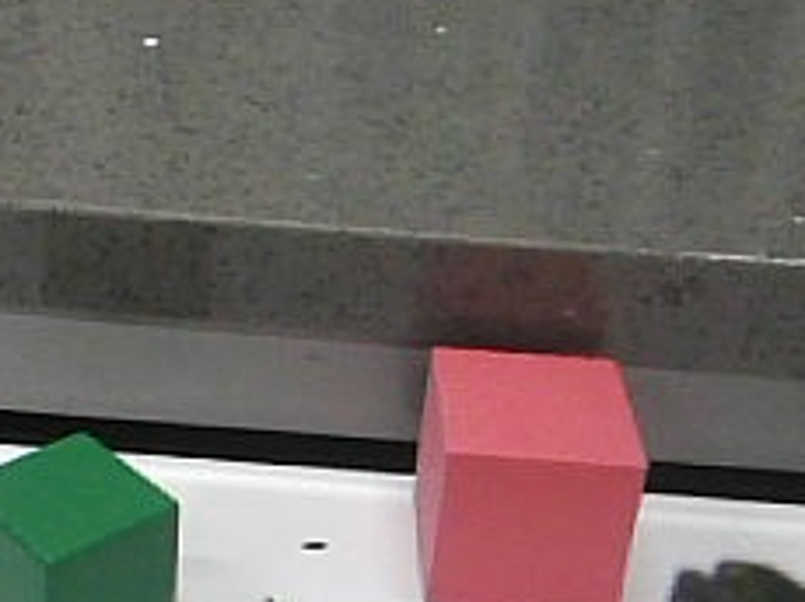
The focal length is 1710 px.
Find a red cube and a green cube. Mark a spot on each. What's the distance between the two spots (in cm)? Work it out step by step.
Red cube: pixel (530, 446), depth: about 51.3 cm
Green cube: pixel (64, 530), depth: about 48.6 cm
Gap in the image plane: about 13.9 cm
Depth gap = 51.3 - 48.6 = 2.7 cm
Straight-line distance = sqrt(gap in the image plane^2 + depth gap^2) = sqrt(13.9^2 + 2.7^2) = 14.2 cm
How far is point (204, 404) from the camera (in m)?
0.60
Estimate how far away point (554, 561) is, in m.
0.53
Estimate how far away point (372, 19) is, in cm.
73.2
